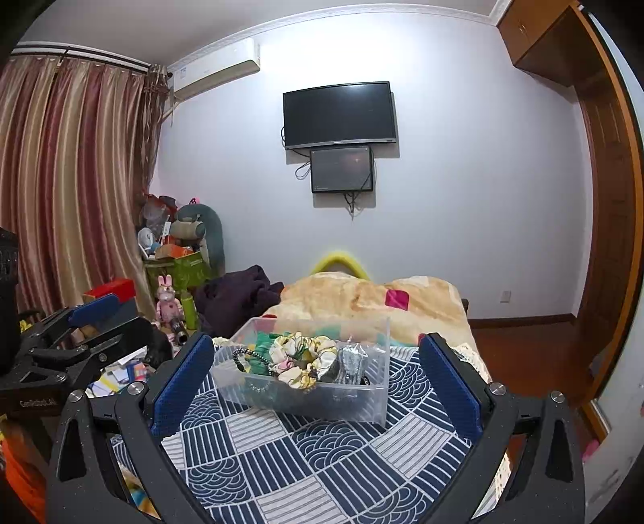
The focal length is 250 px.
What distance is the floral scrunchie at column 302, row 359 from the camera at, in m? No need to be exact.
0.30 m
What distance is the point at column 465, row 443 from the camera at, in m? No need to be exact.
0.19 m
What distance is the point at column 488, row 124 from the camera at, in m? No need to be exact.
1.17 m
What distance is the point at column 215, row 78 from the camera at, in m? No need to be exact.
1.48 m
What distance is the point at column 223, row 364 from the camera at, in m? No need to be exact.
0.36 m
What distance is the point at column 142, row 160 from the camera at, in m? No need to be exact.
1.64 m
